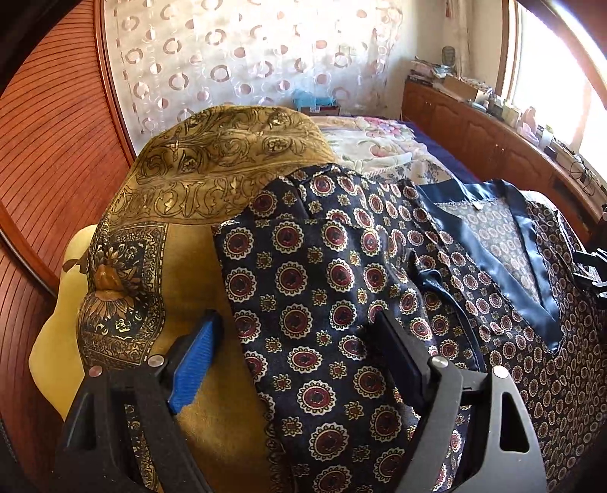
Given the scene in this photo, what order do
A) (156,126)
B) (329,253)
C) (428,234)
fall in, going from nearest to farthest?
(329,253), (428,234), (156,126)

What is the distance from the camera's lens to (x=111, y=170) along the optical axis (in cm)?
62.0

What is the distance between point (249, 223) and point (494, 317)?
18.7cm

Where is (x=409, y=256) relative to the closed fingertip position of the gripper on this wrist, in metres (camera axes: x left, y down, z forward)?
(-0.076, -0.034, 0.017)

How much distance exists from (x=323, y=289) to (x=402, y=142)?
42.91 inches

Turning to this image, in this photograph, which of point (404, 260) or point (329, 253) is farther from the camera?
point (404, 260)

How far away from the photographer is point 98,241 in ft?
0.36

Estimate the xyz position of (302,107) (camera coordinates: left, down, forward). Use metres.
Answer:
(-0.035, -1.069, 1.462)

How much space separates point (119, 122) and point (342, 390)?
1.08 metres

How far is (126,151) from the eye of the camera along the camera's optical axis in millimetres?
703

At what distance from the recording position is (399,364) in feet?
0.24

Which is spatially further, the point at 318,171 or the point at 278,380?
the point at 318,171

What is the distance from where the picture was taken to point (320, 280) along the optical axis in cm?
10.1

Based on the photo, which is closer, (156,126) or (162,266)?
(162,266)

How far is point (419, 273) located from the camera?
141 mm

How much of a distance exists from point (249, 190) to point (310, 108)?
5.431 ft

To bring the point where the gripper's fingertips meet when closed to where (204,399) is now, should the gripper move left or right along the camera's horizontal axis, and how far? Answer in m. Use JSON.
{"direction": "left", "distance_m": 0.037}

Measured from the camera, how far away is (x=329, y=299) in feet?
0.33

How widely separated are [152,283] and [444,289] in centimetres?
17.6

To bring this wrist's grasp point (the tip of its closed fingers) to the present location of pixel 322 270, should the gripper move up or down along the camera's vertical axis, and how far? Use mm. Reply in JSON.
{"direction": "up", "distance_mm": 28}

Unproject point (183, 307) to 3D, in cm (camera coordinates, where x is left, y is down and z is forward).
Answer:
(5.4, 2.5, 10.0)

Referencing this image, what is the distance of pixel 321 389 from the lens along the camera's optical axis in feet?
0.26

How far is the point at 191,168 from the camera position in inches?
5.80

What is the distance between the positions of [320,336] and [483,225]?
0.767ft

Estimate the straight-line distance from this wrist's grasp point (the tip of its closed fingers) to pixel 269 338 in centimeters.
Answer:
4.2

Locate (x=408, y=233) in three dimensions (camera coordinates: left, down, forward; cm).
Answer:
(-8.1, -1.6, 15.9)

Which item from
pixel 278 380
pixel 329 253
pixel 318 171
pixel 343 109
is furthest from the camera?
pixel 343 109
